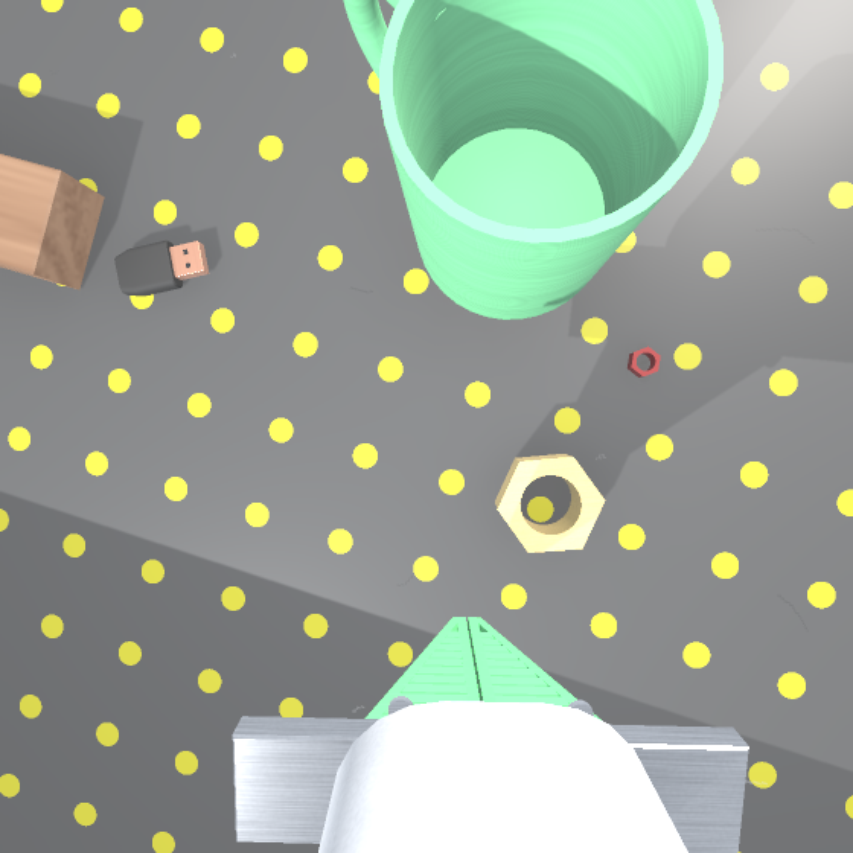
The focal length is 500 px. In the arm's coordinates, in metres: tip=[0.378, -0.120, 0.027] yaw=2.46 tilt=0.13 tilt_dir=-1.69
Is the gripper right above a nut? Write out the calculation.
Nut: at (565, 526)
Where the gripper would land: (466, 591)
Gap right in the picture ≈ 0.035 m
Gap up in the picture ≈ 0.028 m
Picture right, in the arm's axes = (cos(yaw), sin(yaw)) = (cos(2.46), sin(2.46)) = (-0.777, 0.630)
Picture up, in the arm's axes = (-sin(yaw), cos(yaw)) = (-0.630, -0.777)
Move = gap right * picture right + gap up * picture up = 0.035 * (-0.777, 0.630) + 0.028 * (-0.630, -0.777) = (-0.045, 0.000) m
Goal = tip + move = (0.378, -0.120) + (-0.045, 0.000) = (0.333, -0.120) m
Length of the move = sqrt((-0.045)^2 + 0.000^2) = 0.045 m
Lined up (within 0.02 m)? 0.045 >= 0.02, so no
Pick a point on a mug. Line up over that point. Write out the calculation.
Mug: at (538, 131)
Where the gripper would land: (466, 591)
Gap right in the picture ≈ 0.024 m
Gap up in the picture ≈ 0.173 m
Picture right, in the arm's axes = (cos(yaw), sin(yaw)) = (cos(2.46), sin(2.46)) = (-0.777, 0.630)
Picture up, in the arm's axes = (-sin(yaw), cos(yaw)) = (-0.630, -0.777)
Move = gap right * picture right + gap up * picture up = 0.024 * (-0.777, 0.630) + 0.173 * (-0.630, -0.777) = (-0.128, -0.119) m
Goal = tip + move = (0.378, -0.120) + (-0.128, -0.119) = (0.250, -0.239) m
Length of the move = sqrt((-0.128)^2 + (-0.119)^2) = 0.175 m
Already lined up (within 0.02 m)? 0.175 >= 0.02, so no
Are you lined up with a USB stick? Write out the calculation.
USB stick: at (159, 267)
Where the gripper would land: (466, 591)
Gap right in the picture ≈ -0.120 m
Gap up in the picture ≈ 0.124 m
Picture right, in the arm's axes = (cos(yaw), sin(yaw)) = (cos(2.46), sin(2.46)) = (-0.777, 0.630)
Picture up, in the arm's axes = (-sin(yaw), cos(yaw)) = (-0.630, -0.777)
Move = gap right * picture right + gap up * picture up = -0.120 * (-0.777, 0.630) + 0.124 * (-0.630, -0.777) = (0.015, -0.172) m
Goal = tip + move = (0.378, -0.120) + (0.015, -0.172) = (0.393, -0.292) m
Length of the move = sqrt(0.015^2 + (-0.172)^2) = 0.173 m
Lined up (within 0.02 m)? 0.173 >= 0.02, so no
